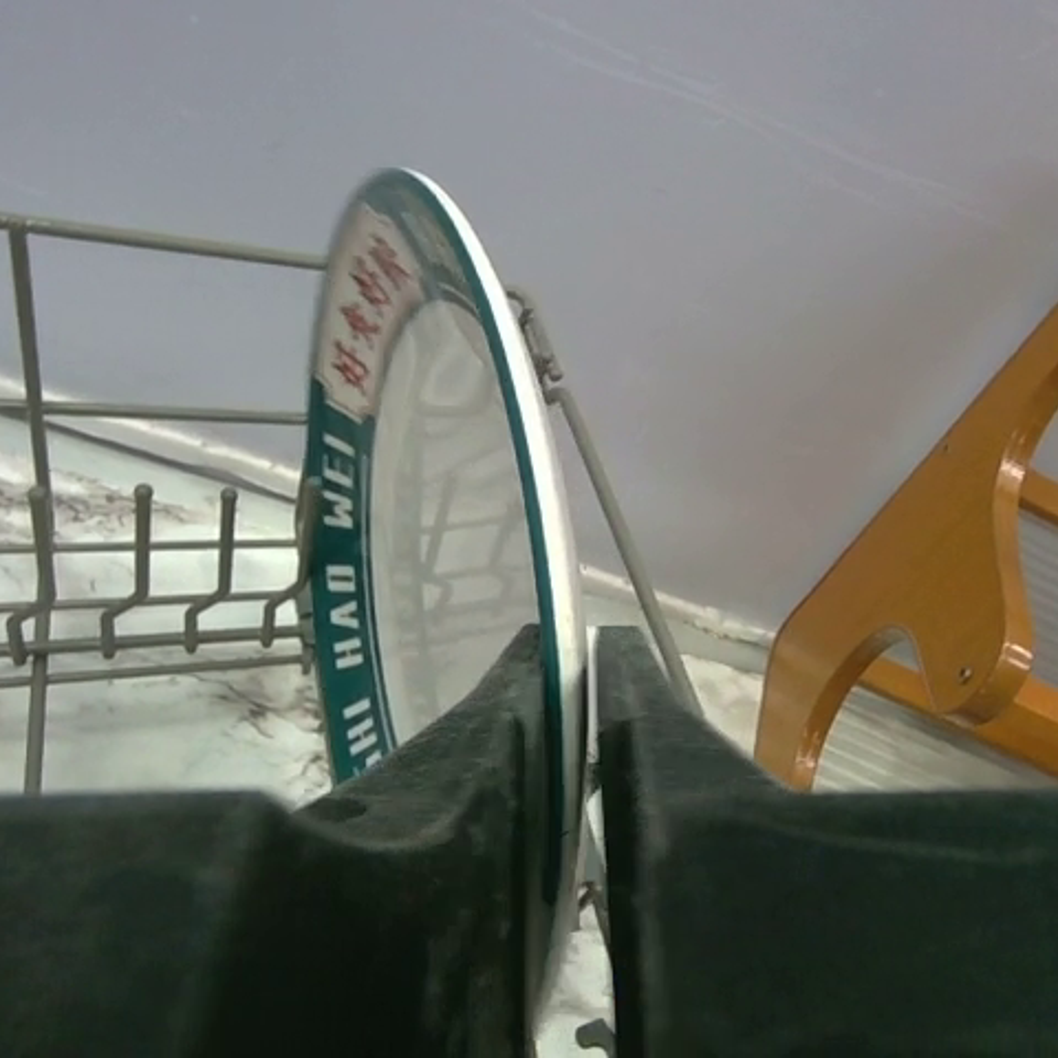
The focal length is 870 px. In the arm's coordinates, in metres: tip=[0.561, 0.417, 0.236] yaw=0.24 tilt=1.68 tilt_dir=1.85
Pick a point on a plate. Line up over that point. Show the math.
Plate: at (444, 541)
Where the gripper would land: (375, 1017)
Gap right in the image ~ -0.022 m, ignoring height (the point only appears right of the landing spot because of the viewpoint)
Gap up in the image ~ 0.056 m
Image right, in the arm's axes = (cos(yaw), sin(yaw)) = (cos(0.24), sin(0.24)) = (0.971, 0.238)
Image up, in the arm's axes = (-sin(yaw), cos(yaw)) = (-0.238, 0.971)
Move = gap right * image right + gap up * image up = -0.022 * (0.971, 0.238) + 0.056 * (-0.238, 0.971) = (-0.035, 0.049) m
Target = tip + move = (0.561, 0.417) + (-0.035, 0.049) = (0.526, 0.466) m
Length of the move = sqrt((-0.035)**2 + 0.049**2) = 0.060 m
Lined up before the move (within 0.02 m)? 0.060 >= 0.02, so no
